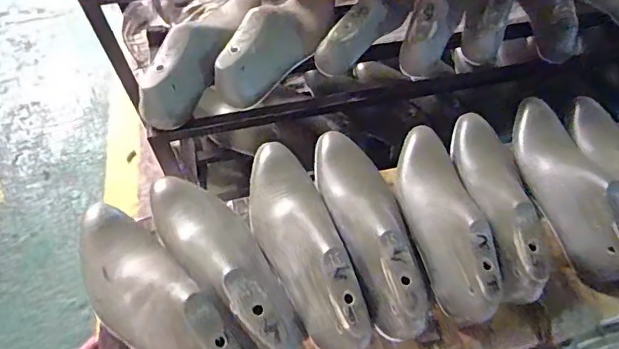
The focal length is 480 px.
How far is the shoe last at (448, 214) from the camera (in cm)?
51.7
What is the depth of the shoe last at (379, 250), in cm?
51.3
